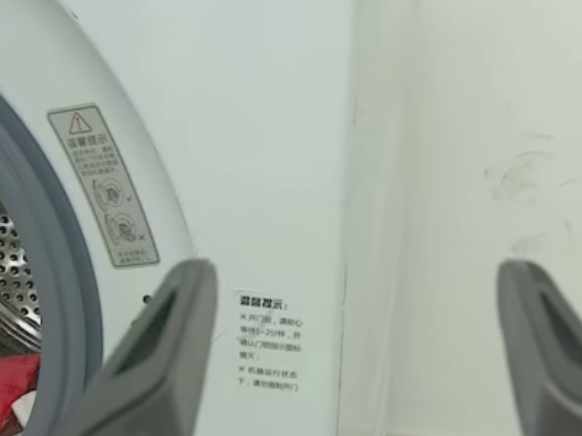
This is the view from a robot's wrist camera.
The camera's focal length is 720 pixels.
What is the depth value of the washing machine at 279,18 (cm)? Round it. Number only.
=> 30
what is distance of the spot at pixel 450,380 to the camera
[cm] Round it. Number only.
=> 99
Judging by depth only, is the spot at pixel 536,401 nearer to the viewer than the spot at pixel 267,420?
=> yes
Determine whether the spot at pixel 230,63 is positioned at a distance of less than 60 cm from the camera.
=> yes
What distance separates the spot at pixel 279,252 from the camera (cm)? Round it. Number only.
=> 32
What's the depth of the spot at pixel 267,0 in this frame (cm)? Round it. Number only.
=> 30
